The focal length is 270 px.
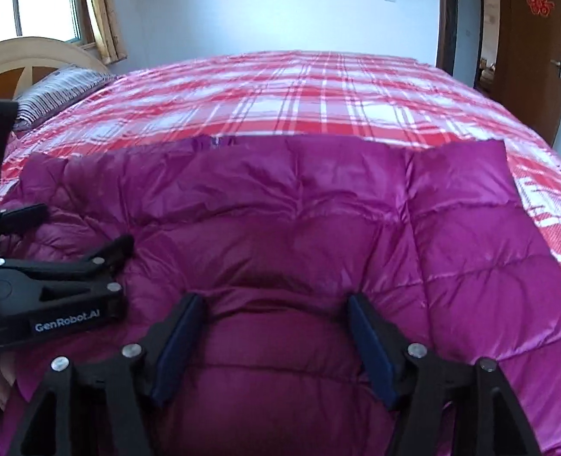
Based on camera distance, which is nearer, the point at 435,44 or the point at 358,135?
the point at 358,135

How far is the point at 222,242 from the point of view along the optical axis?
0.131m

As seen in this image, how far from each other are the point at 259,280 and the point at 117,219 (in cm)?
11.5

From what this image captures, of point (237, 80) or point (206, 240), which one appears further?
point (237, 80)

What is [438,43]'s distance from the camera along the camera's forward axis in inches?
58.75

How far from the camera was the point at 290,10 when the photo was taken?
151.0 cm

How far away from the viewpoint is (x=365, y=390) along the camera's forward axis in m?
0.083

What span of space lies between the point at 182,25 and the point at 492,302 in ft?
8.000

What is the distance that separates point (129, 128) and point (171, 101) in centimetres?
13.3

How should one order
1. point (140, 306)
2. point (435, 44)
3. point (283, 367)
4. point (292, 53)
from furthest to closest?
point (435, 44)
point (292, 53)
point (140, 306)
point (283, 367)

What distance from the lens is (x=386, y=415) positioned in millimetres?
74

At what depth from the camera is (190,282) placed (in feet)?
0.402

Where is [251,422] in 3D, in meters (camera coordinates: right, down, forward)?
(-0.010, 0.067, 0.073)

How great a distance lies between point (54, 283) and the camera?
86 mm

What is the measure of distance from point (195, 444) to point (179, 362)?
31 millimetres

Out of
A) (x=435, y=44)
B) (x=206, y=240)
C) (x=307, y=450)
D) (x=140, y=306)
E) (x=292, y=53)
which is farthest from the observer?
(x=435, y=44)

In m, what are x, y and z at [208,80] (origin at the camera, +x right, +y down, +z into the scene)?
(-0.179, -0.372, 0.576)

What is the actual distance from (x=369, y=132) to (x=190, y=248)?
10.19 inches

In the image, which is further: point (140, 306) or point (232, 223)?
point (232, 223)

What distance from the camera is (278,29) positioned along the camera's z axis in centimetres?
162.6

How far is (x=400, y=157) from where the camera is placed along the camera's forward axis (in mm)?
149

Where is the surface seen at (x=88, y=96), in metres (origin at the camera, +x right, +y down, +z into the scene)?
(-0.917, -0.637, 0.906)

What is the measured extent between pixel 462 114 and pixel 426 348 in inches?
18.70
